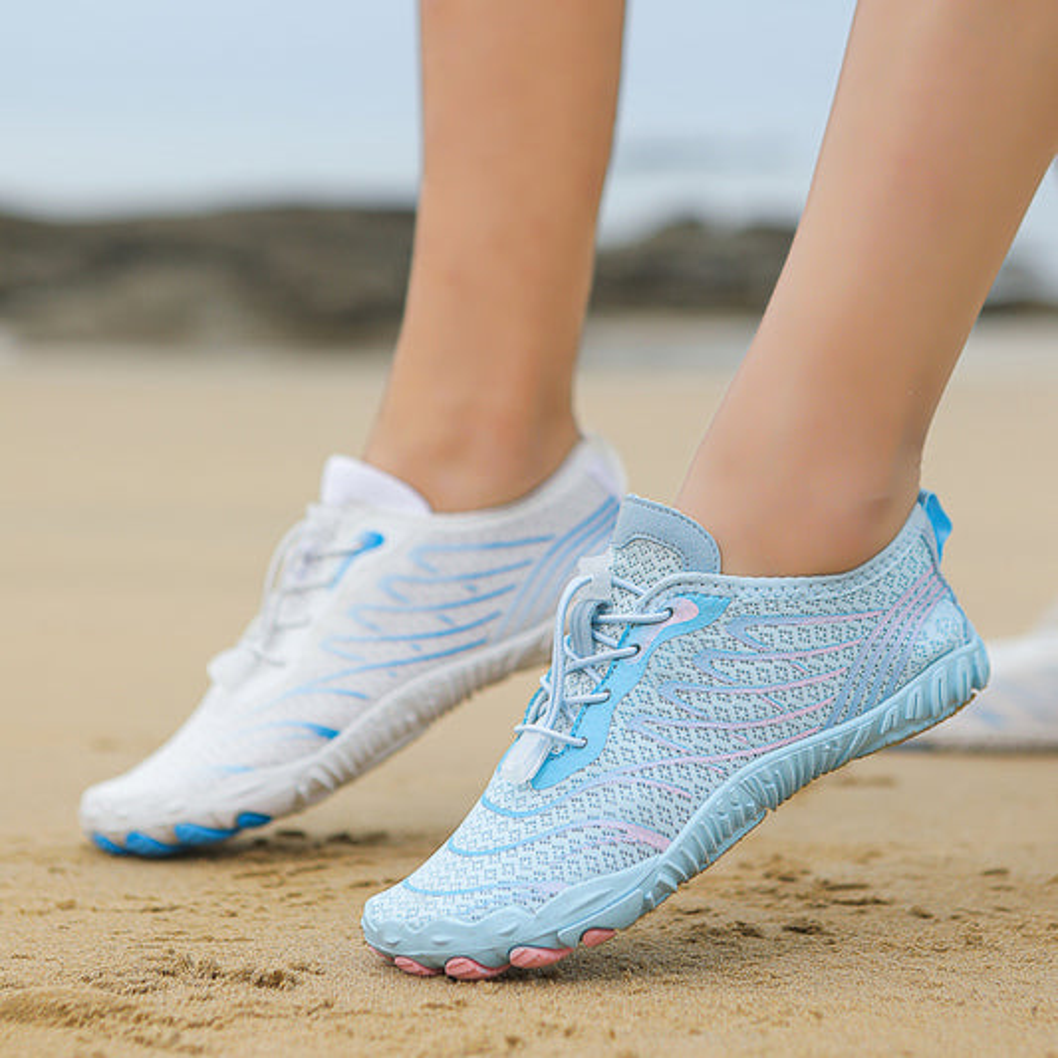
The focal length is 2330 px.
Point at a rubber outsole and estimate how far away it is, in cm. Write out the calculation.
Pixel: (695, 834)
Edge pixels: (409, 971), (987, 673)
Size in pixels = sqrt((987 - 409)**2 + (971 - 673)**2) = 650 px
Physical size ~ 22.6 cm
Distance from the camera = focal length * physical size / size in pixels = 2330 * 22.6 / 650 = 81.0 cm
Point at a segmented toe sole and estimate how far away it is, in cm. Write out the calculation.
Pixel: (483, 971)
Edge pixels: (376, 953), (616, 931)
Size in pixels = sqrt((616 - 376)**2 + (953 - 931)**2) = 241 px
Physical size ~ 8.2 cm
Distance from the camera = focal length * physical size / size in pixels = 2330 * 8.2 / 241 = 79.3 cm
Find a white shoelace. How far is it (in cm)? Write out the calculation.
Pixel: (578, 660)
Edge pixels: (523, 781), (618, 578)
Size in pixels = sqrt((618 - 523)**2 + (781 - 578)**2) = 224 px
Physical size ~ 8.0 cm
Distance from the camera = focal length * physical size / size in pixels = 2330 * 8.0 / 224 = 83.2 cm
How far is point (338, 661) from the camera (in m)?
1.01
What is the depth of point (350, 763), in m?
1.01
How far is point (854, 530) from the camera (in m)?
0.84
